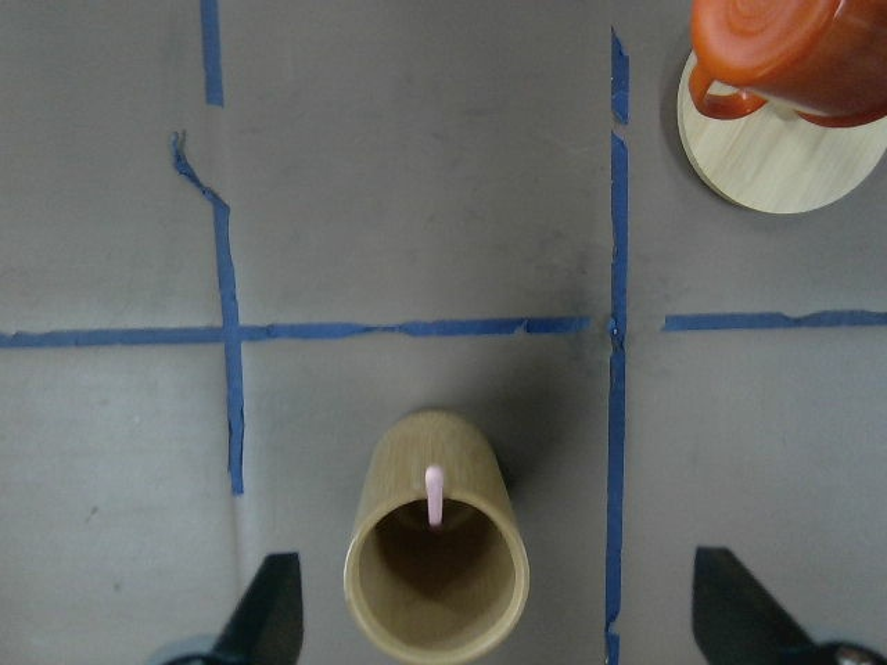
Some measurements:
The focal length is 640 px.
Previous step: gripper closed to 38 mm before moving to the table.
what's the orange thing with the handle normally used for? It's a mug, normally used for drinking hot drinks like coffee or tea.
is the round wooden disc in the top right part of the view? Yes, it's in the top right.
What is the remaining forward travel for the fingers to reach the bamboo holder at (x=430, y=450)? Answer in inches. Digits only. 6.3
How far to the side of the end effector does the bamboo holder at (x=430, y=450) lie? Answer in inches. left: 0.8
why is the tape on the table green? It's blue, not green.
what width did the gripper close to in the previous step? 38 mm
